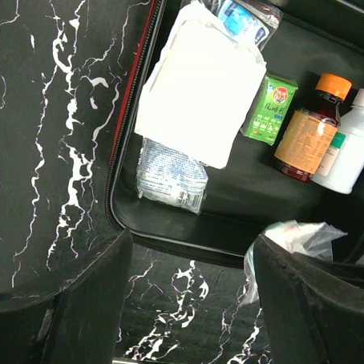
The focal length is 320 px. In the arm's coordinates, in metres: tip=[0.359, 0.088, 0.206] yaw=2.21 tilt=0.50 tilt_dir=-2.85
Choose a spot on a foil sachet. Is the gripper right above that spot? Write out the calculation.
Foil sachet: at (172, 172)
Where the gripper would land: (162, 146)
Offset right in the picture ~ 0.008 m
Offset up in the picture ~ -0.026 m
Picture right, in the arm's axes = (cos(yaw), sin(yaw)) = (cos(2.21), sin(2.21)) = (-0.597, 0.803)
Picture up, in the arm's axes = (-sin(yaw), cos(yaw)) = (-0.803, -0.597)
Move = offset right * picture right + offset up * picture up = 0.008 * (-0.597, 0.803) + (-0.026) * (-0.803, -0.597) = (0.016, 0.022) m
Goal = tip + move = (0.359, 0.088) + (0.016, 0.022) = (0.375, 0.110) m
Distance to move = sqrt(0.016**2 + 0.022**2) = 0.027 m
Lined up (within 0.02 m)? 0.027 >= 0.02, so no
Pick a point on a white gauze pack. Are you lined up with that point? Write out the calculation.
White gauze pack: at (201, 89)
Where the gripper would land: (162, 146)
Offset right in the picture ~ 0.031 m
Offset up in the picture ~ 0.054 m
Picture right, in the arm's axes = (cos(yaw), sin(yaw)) = (cos(2.21), sin(2.21)) = (-0.597, 0.803)
Picture up, in the arm's axes = (-sin(yaw), cos(yaw)) = (-0.803, -0.597)
Move = offset right * picture right + offset up * picture up = 0.031 * (-0.597, 0.803) + 0.054 * (-0.803, -0.597) = (-0.062, -0.007) m
Goal = tip + move = (0.359, 0.088) + (-0.062, -0.007) = (0.297, 0.081) m
Distance to move = sqrt((-0.062)**2 + (-0.007)**2) = 0.062 m
Lined up (within 0.02 m)? 0.062 >= 0.02, so no
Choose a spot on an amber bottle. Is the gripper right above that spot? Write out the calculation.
Amber bottle: at (311, 134)
Where the gripper would land: (162, 146)
Offset right in the picture ~ 0.135 m
Offset up in the picture ~ 0.013 m
Picture right, in the arm's axes = (cos(yaw), sin(yaw)) = (cos(2.21), sin(2.21)) = (-0.597, 0.803)
Picture up, in the arm's axes = (-sin(yaw), cos(yaw)) = (-0.803, -0.597)
Move = offset right * picture right + offset up * picture up = 0.135 * (-0.597, 0.803) + 0.013 * (-0.803, -0.597) = (-0.091, 0.101) m
Goal = tip + move = (0.359, 0.088) + (-0.091, 0.101) = (0.268, 0.189) m
Distance to move = sqrt((-0.091)**2 + 0.101**2) = 0.136 m
Lined up (within 0.02 m)? 0.136 >= 0.02, so no
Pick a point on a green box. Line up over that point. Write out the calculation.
Green box: at (271, 108)
Where the gripper would land: (162, 146)
Offset right in the picture ~ 0.101 m
Offset up in the picture ~ 0.034 m
Picture right, in the arm's axes = (cos(yaw), sin(yaw)) = (cos(2.21), sin(2.21)) = (-0.597, 0.803)
Picture up, in the arm's axes = (-sin(yaw), cos(yaw)) = (-0.803, -0.597)
Move = offset right * picture right + offset up * picture up = 0.101 * (-0.597, 0.803) + 0.034 * (-0.803, -0.597) = (-0.088, 0.061) m
Goal = tip + move = (0.359, 0.088) + (-0.088, 0.061) = (0.271, 0.149) m
Distance to move = sqrt((-0.088)**2 + 0.061**2) = 0.107 m
Already lined up (within 0.02 m)? 0.107 >= 0.02, so no
